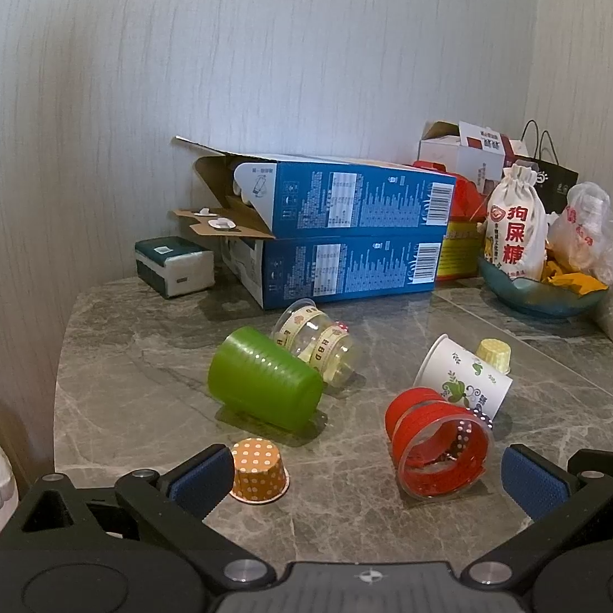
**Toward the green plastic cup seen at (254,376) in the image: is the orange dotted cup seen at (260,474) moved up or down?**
Up

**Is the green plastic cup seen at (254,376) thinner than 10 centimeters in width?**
Yes

